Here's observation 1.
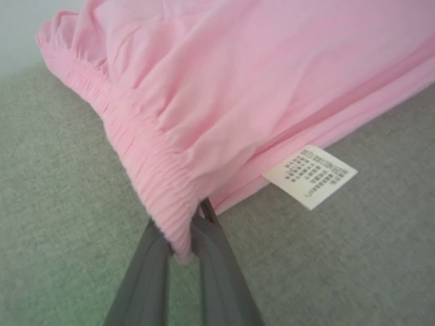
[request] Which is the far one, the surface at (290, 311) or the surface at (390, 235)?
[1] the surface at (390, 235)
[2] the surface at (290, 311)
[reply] 1
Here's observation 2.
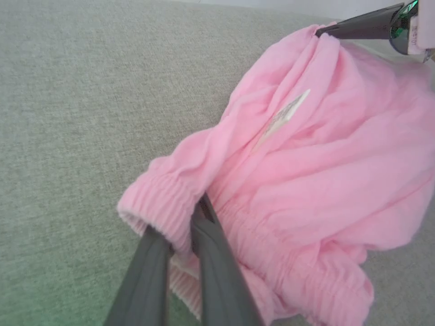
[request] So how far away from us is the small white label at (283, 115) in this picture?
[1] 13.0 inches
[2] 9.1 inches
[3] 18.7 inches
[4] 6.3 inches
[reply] 4
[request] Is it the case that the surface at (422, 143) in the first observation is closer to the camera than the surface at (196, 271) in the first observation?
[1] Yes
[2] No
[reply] 2
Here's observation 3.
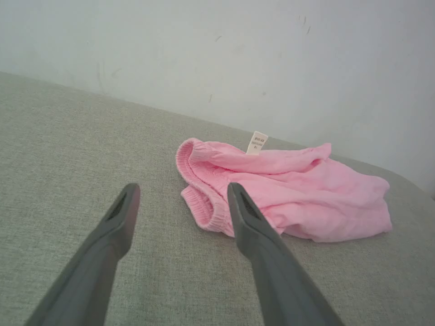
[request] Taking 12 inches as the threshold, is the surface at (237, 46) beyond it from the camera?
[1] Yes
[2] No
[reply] 1
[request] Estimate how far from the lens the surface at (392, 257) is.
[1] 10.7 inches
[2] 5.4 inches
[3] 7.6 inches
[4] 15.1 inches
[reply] 1
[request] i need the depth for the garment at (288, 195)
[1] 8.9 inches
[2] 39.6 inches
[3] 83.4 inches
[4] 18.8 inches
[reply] 1
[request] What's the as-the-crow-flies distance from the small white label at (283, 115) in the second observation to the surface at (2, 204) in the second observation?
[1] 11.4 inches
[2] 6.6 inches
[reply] 2
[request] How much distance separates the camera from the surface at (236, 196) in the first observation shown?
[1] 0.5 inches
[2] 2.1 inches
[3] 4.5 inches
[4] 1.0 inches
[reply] 3
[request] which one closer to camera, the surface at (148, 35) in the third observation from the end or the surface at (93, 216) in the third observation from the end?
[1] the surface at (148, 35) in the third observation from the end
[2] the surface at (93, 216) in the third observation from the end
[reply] 2
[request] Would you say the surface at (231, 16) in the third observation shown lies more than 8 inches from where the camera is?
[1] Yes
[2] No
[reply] 1
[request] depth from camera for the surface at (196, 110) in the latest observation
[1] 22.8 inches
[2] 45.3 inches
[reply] 1
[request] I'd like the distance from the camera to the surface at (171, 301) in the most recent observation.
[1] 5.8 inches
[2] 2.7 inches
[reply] 1
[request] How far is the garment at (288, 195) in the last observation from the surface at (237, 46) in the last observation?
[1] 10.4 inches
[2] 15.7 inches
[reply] 2
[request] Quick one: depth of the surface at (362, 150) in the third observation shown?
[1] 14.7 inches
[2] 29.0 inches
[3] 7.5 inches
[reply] 2
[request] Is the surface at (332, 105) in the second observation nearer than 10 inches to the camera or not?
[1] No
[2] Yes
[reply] 2
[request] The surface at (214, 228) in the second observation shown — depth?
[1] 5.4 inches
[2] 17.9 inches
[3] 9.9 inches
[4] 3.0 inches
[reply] 4
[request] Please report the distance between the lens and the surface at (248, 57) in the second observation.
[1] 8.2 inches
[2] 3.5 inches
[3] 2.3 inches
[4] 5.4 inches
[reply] 1
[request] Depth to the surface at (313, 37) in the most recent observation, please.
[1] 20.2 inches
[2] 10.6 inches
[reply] 1
